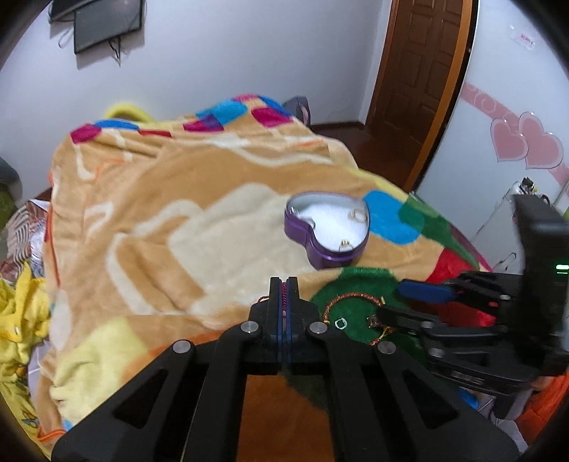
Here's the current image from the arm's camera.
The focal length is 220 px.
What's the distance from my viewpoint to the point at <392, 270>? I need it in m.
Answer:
0.207
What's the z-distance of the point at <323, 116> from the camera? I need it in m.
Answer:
1.741
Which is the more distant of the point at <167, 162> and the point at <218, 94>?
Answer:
point at <218, 94>
